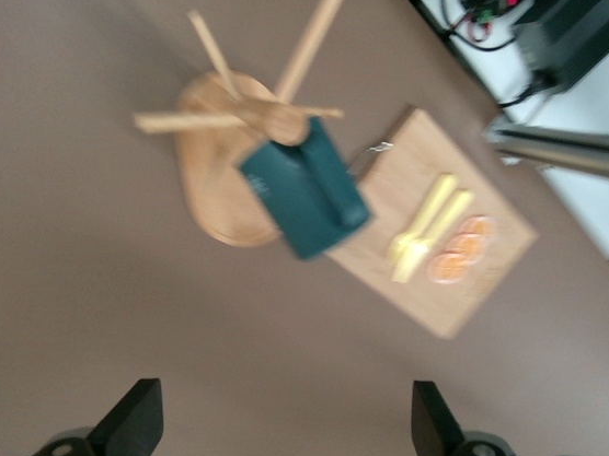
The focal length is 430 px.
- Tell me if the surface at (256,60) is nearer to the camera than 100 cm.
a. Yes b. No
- a. Yes
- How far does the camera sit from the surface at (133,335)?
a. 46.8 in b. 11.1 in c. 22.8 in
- c. 22.8 in
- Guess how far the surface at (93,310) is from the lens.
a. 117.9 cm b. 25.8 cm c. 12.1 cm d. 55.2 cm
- d. 55.2 cm
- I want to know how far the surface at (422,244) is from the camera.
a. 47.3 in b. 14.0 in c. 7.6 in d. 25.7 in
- d. 25.7 in
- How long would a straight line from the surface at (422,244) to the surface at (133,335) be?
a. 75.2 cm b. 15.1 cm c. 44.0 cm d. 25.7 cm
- c. 44.0 cm
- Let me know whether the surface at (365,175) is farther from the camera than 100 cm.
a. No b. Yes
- a. No
